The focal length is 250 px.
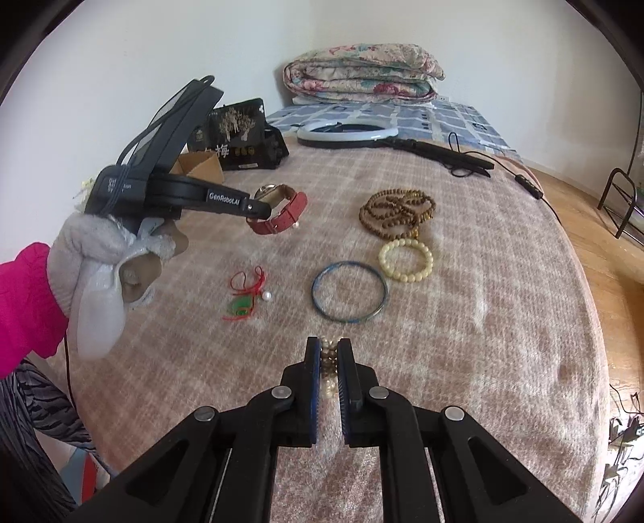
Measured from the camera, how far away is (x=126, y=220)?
0.128 meters

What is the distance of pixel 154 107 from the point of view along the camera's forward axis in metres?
0.472

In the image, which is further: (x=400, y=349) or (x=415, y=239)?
(x=415, y=239)

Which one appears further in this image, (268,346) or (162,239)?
(268,346)

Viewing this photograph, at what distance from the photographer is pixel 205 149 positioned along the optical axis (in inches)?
18.14

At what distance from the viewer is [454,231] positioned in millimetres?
273

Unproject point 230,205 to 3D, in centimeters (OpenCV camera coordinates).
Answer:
(-6.8, -5.4, 16.7)

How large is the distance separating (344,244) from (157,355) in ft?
0.785

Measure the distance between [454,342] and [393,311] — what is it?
0.063 meters

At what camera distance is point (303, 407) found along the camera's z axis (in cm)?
7.0

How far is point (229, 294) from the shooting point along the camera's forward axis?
25.0 centimetres

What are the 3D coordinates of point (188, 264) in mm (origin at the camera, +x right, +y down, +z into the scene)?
(-177, -21, 290)

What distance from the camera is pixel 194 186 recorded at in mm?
137

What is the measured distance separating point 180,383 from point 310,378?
176mm

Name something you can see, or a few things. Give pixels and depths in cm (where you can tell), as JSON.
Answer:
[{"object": "cream bracelet", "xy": [407, 260]}, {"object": "pink-and-cream checked blanket", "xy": [463, 322], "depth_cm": 19.7}, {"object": "blue bangle", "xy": [349, 292]}, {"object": "green pendant", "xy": [242, 308], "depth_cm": 23.7}, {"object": "red-strapped watch", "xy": [282, 211], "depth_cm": 23.2}]

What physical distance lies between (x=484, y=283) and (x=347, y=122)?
61.8 centimetres

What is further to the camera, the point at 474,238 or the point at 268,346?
the point at 474,238

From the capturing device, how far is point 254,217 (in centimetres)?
22.4
